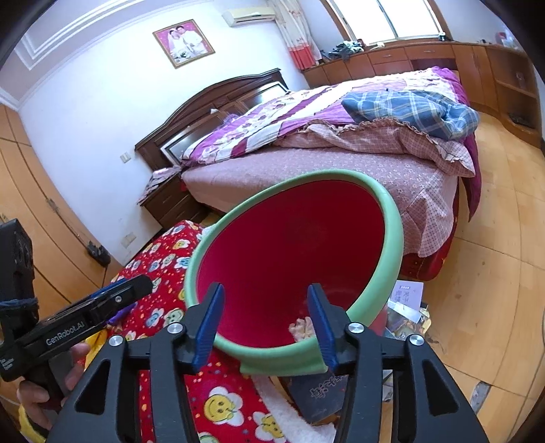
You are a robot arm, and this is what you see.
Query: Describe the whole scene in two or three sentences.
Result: A black gripper reaches toward a large round container with a red inside and a pale green rim, tilted so that its inside faces the camera. Behind it is a bed with a dark wooden headboard, patterned bedding and a blue plaid cloth on top. A framed picture and an air conditioner hang on the white wall, and wooden cabinets run below the window.
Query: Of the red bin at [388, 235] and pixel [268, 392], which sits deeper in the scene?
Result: pixel [268, 392]
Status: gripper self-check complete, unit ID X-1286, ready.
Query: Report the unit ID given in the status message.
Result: X-1286
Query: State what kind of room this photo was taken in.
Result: It was taken in a bedroom.
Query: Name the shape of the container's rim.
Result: Round
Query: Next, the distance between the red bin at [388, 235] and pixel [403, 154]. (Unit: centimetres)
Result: 39.3cm
